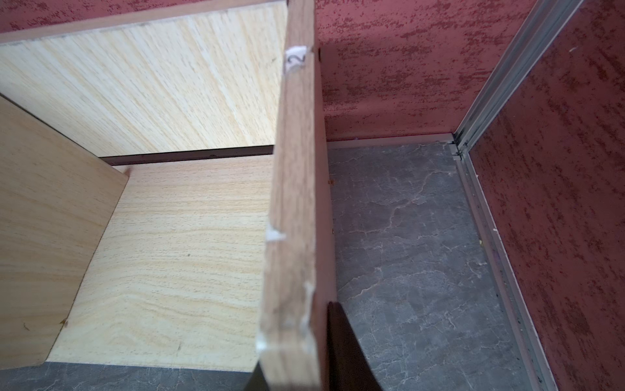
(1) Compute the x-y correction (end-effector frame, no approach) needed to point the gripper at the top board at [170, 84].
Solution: left by 8.3 centimetres / up by 8.2 centimetres
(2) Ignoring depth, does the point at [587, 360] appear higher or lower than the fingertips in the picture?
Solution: lower
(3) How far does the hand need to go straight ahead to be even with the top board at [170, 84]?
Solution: 7.8 centimetres
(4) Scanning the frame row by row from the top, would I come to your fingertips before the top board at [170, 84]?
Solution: no
